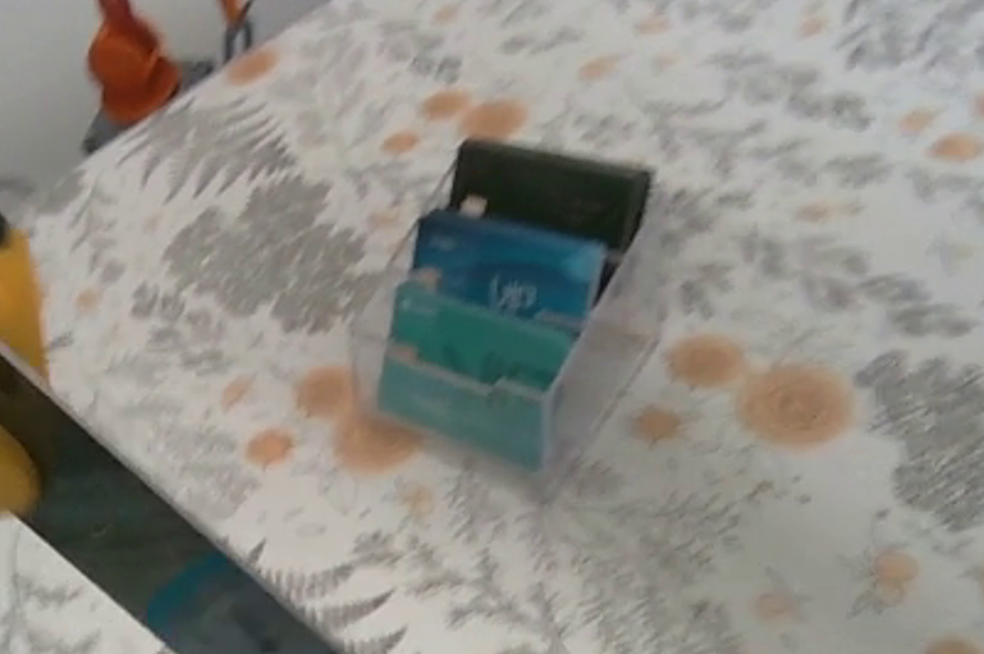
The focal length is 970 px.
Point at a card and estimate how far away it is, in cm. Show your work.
Pixel: (522, 271)
Endpoints: (495, 309), (516, 225)
Size in the image = √((516 − 495)² + (309 − 225)²) = 87 px
Physical size ≈ 3.6 cm
Distance from the camera = focal length × physical size ÷ size in the image = 970 × 3.6 ÷ 87 = 40.1 cm
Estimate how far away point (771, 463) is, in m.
0.370
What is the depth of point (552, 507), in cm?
38.9
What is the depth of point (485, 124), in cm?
56.1
